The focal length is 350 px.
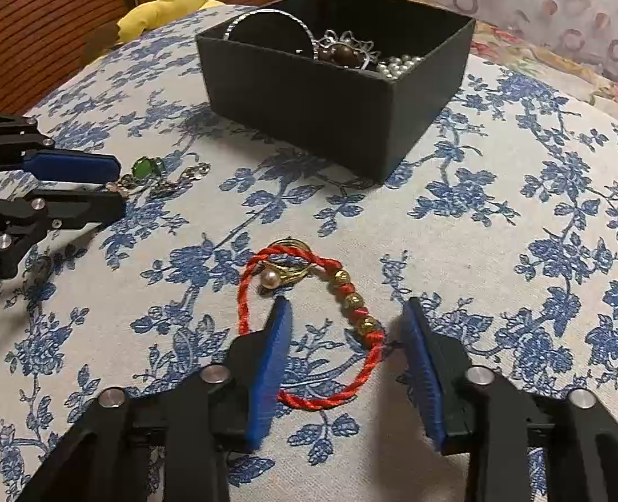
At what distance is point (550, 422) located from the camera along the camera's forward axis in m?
0.059

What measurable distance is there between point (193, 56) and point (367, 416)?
1.033 feet

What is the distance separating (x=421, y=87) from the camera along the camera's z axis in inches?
5.71

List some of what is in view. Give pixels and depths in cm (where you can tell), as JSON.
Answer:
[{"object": "black jewelry box", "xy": [326, 105], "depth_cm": 15.0}, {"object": "red cord bracelet", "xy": [312, 328]}]

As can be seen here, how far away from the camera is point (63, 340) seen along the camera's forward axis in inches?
5.11

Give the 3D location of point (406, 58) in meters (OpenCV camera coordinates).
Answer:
(0.068, -0.138, 0.219)

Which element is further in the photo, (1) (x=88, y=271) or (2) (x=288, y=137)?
(2) (x=288, y=137)

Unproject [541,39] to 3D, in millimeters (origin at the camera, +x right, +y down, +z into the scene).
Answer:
(1249, -1146, 1346)

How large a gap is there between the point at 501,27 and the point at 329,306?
2.116 m

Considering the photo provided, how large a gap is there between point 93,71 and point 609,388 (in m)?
0.485

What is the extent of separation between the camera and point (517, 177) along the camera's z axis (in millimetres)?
165

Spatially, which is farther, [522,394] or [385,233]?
[385,233]

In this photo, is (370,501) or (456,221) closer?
(370,501)

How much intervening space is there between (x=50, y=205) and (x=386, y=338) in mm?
160

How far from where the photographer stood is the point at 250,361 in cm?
8.7

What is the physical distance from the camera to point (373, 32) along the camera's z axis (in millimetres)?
224

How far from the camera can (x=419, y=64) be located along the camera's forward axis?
129mm

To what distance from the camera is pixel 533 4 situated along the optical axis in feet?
4.054
